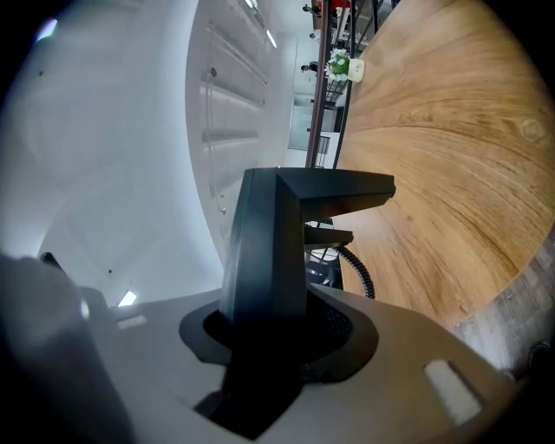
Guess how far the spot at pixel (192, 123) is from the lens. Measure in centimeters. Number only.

105.5

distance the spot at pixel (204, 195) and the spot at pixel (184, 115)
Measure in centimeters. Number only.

97.7

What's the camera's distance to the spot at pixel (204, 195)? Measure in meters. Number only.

1.581

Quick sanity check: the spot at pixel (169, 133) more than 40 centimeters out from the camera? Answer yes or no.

yes

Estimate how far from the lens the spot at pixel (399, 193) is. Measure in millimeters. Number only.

259

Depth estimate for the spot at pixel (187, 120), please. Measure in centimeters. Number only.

97.8

